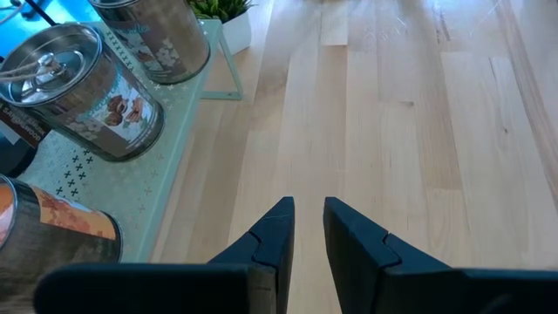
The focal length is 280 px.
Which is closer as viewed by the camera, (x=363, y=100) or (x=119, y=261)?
(x=119, y=261)

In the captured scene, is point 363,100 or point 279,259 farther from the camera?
point 363,100

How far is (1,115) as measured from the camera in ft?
0.688

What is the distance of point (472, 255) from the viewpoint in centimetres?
30.8

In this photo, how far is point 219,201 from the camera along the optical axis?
378 mm

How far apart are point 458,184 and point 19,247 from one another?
0.407 m

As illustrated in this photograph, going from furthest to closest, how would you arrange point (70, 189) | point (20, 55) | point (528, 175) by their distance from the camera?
1. point (528, 175)
2. point (70, 189)
3. point (20, 55)

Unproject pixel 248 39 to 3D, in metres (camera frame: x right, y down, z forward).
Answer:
(-0.058, -0.208, 0.487)

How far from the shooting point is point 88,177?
0.258m

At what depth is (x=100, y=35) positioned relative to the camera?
20.7cm

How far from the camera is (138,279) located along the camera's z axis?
3.5cm

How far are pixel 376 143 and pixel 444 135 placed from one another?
90 mm

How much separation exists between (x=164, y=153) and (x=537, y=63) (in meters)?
0.518

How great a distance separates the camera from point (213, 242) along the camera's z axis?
0.355 meters

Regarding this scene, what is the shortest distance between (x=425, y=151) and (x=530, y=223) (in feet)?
0.445

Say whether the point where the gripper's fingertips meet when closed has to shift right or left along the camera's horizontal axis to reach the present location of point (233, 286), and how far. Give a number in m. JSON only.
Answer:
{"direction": "left", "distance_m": 0.016}

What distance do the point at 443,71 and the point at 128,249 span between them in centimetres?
46.3

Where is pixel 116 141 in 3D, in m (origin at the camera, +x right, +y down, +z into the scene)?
(-0.138, -0.015, 0.234)

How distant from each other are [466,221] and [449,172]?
62mm

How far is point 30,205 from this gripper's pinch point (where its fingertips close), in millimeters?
160

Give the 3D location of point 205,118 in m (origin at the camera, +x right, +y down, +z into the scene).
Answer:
(-0.120, -0.066, 0.444)

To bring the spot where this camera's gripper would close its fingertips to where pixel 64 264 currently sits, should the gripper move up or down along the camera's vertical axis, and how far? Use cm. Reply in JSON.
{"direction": "down", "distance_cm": 4.6}

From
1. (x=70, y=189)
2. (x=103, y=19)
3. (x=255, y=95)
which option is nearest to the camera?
(x=103, y=19)

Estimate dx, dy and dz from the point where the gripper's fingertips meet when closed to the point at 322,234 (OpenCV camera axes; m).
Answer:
(0.039, 0.071, 0.232)

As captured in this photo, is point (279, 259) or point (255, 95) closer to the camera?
point (279, 259)

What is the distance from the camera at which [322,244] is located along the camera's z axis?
336 millimetres

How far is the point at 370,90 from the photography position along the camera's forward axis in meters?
0.425
